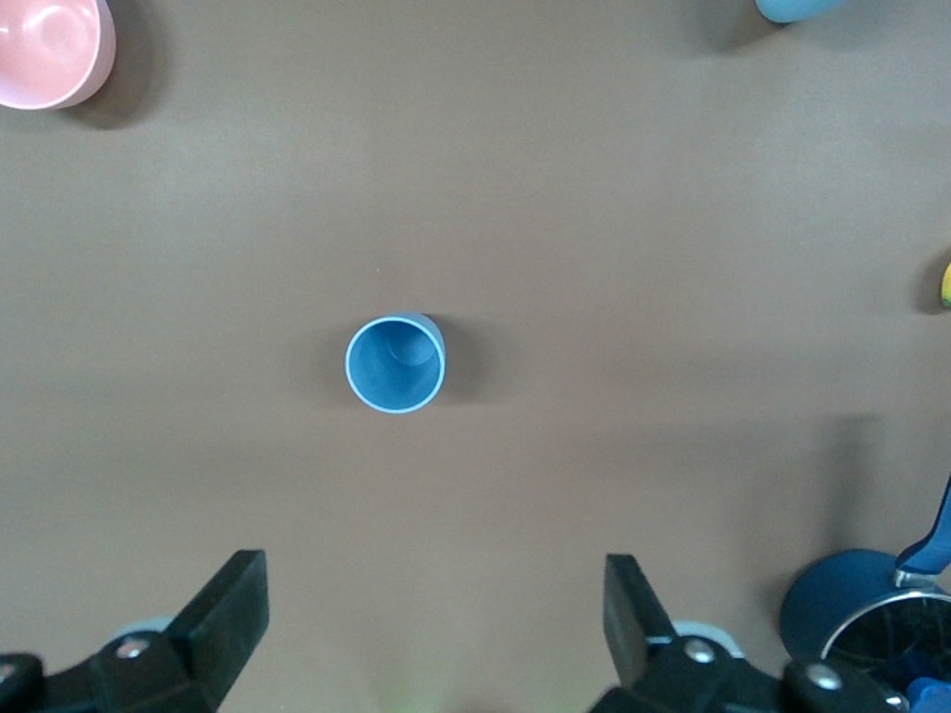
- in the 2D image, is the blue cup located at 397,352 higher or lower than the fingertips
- higher
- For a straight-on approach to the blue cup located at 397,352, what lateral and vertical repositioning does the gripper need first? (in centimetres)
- left by 6.3 cm and up by 2.1 cm
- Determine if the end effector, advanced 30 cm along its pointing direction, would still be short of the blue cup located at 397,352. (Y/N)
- Y
